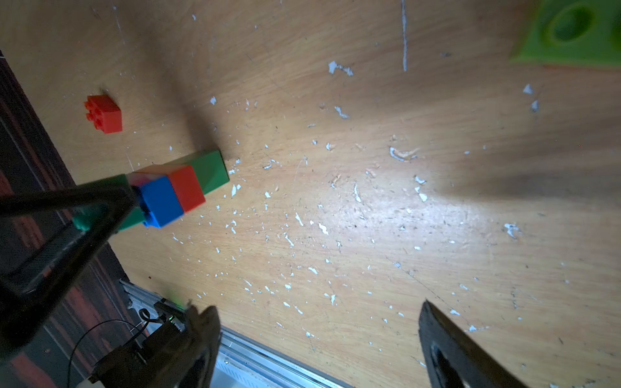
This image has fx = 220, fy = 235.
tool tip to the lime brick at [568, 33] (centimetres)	12.1
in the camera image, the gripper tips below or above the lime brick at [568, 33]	below
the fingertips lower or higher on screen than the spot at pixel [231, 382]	higher
